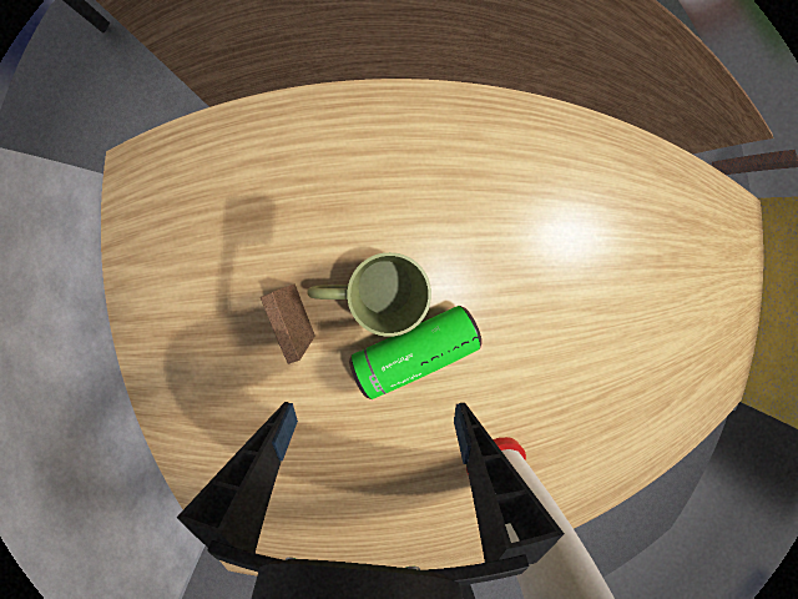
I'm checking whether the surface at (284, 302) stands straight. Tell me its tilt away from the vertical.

0°

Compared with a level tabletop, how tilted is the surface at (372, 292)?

0°

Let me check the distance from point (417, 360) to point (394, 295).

7.7 centimetres

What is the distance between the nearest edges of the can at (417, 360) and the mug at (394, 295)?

1.3 centimetres

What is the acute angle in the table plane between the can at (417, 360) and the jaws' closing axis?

23°

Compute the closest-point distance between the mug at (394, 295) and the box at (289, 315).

1.9 centimetres

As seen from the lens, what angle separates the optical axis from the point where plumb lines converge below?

10°

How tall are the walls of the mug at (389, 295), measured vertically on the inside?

6.4 centimetres

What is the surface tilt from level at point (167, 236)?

0°

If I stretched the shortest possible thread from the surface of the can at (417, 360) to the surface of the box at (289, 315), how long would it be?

4.4 centimetres

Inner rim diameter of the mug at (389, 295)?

6.7 centimetres

